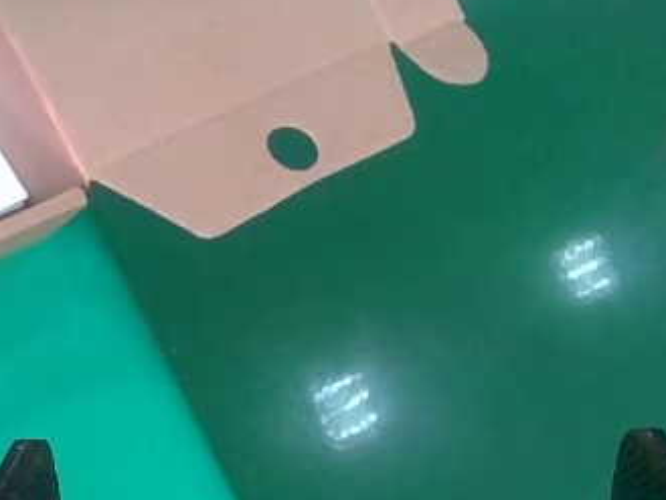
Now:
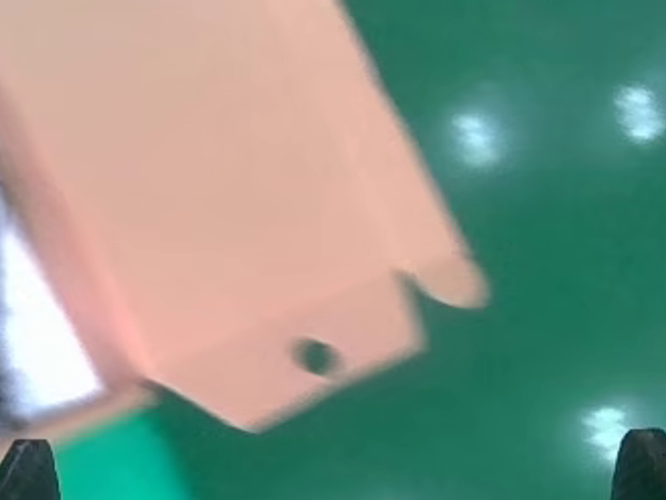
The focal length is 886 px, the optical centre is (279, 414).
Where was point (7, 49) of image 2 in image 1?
out of view
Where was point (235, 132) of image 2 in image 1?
out of view
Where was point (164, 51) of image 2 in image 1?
out of view
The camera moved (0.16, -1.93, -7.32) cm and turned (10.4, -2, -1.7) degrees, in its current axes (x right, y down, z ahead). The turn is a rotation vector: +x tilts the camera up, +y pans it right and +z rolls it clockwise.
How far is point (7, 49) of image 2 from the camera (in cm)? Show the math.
Match in image 1: out of view, so can't triangulate
Estimated depth ≈ 44.2 cm
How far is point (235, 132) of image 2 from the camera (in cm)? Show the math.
Match in image 1: out of view, so can't triangulate
Estimated depth ≈ 49.4 cm
